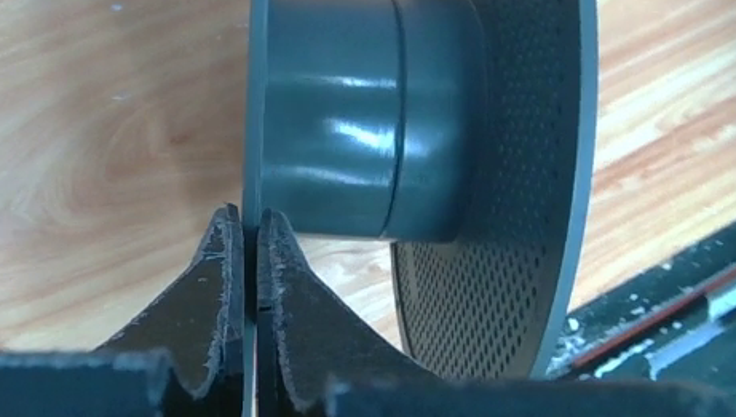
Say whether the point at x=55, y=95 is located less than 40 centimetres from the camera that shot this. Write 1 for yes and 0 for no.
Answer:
1
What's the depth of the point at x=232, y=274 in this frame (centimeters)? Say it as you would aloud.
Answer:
ten centimetres
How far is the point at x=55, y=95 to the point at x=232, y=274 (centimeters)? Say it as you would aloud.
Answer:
twenty-two centimetres
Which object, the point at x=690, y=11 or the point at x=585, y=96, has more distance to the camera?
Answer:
the point at x=690, y=11
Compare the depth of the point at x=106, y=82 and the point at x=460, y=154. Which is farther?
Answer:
the point at x=106, y=82
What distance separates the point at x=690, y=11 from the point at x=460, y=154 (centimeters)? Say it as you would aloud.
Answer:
thirty-one centimetres
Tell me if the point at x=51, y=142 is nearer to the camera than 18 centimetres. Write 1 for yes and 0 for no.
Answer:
0
